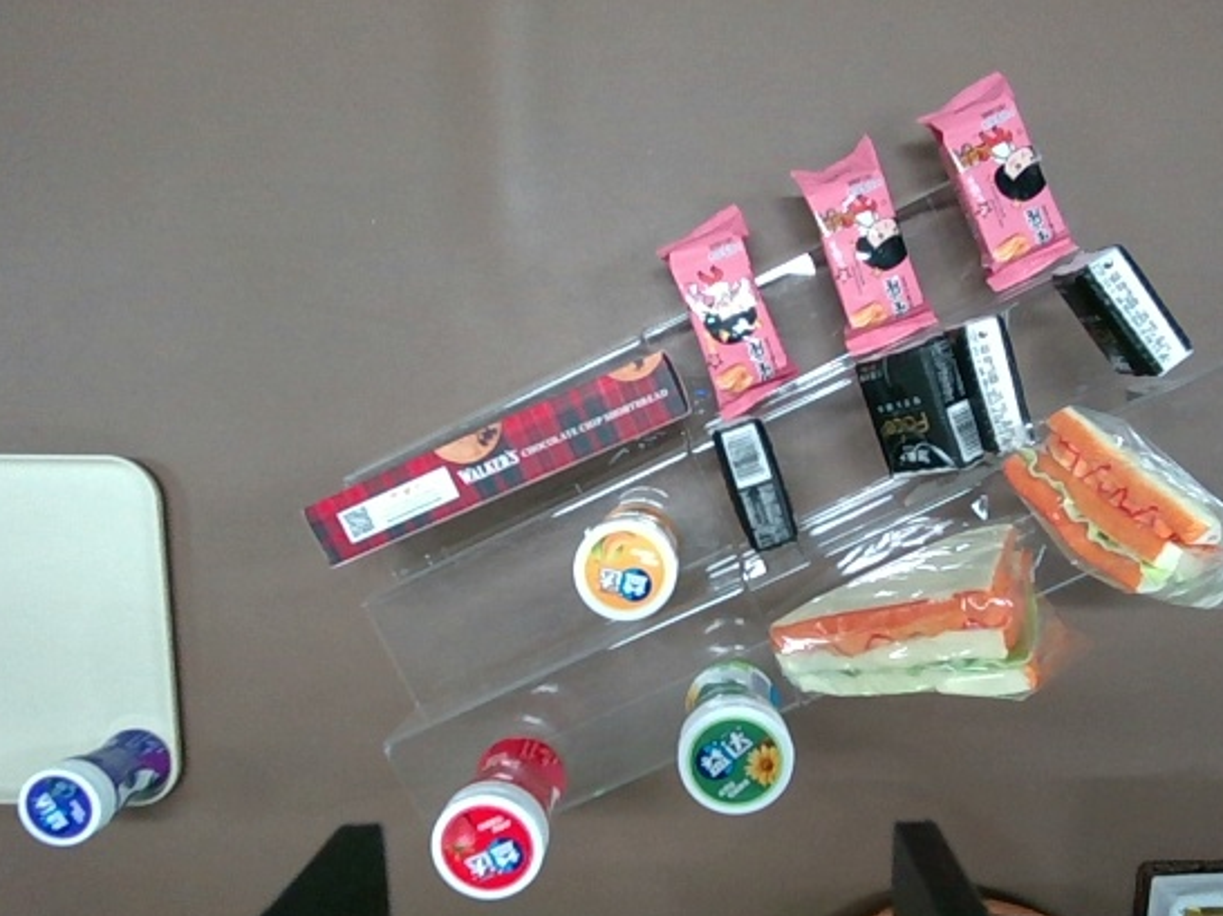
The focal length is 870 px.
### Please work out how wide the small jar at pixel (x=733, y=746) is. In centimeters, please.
roughly 5.3 cm

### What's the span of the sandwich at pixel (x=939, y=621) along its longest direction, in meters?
Maybe 0.120 m.

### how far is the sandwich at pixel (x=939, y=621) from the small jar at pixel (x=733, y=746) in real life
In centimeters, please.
It's about 11.2 cm.

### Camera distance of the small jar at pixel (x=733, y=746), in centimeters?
40.6 cm or so.

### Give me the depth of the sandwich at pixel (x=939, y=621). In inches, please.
About 15.6 in from the camera.

